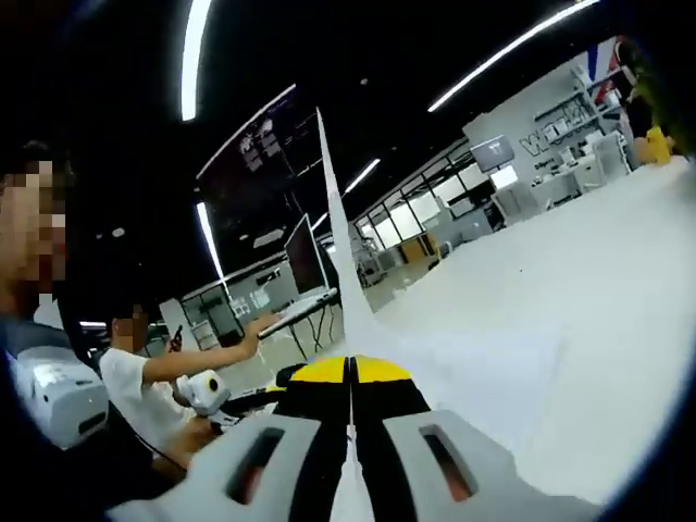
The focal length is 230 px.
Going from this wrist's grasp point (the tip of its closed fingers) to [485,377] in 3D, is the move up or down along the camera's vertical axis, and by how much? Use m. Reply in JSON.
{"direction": "down", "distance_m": 0.077}

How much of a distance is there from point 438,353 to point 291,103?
0.824 meters

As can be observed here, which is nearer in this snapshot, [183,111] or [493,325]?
[493,325]

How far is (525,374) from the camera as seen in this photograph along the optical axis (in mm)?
155

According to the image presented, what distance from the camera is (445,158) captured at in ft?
15.390

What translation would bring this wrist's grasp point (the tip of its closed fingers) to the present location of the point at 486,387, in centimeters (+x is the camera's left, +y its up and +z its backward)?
(-13.2, -8.0, -5.1)

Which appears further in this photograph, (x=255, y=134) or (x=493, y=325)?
(x=255, y=134)

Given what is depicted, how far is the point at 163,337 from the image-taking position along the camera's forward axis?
460.2 centimetres

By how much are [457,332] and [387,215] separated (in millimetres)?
5390

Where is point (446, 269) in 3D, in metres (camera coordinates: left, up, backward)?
(-0.394, -0.046, -0.869)

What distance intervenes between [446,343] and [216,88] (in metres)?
2.199

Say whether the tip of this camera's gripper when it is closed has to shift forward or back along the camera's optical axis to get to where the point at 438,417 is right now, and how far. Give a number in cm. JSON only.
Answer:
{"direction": "back", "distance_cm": 7.3}

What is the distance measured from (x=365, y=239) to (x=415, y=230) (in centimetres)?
129.5

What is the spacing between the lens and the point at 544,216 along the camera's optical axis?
685mm

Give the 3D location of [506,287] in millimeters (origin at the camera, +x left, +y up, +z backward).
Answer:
(-335, -64, -402)

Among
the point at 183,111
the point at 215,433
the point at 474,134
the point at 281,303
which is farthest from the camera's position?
the point at 281,303

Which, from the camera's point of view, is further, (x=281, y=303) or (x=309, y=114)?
(x=281, y=303)

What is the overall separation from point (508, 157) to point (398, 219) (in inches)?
133.59

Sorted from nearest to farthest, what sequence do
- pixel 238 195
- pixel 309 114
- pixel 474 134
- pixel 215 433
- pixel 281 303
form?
pixel 215 433 → pixel 309 114 → pixel 238 195 → pixel 474 134 → pixel 281 303

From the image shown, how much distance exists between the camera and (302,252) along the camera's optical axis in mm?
766

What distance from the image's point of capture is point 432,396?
218 millimetres

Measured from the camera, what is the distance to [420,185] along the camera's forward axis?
5154 millimetres

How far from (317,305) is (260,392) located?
0.337 m

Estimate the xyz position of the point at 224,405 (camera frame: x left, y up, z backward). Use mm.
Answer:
(220, -261, -298)

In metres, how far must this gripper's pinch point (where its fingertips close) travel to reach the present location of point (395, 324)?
0.484

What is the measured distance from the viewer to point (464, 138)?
4305 mm

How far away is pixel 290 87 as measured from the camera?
62.3cm
